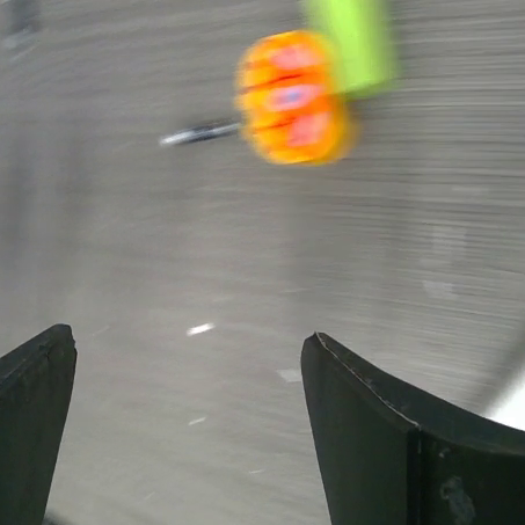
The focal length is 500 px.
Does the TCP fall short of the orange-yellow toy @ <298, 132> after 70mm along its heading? Yep.
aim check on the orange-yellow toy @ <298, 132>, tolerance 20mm Nope.
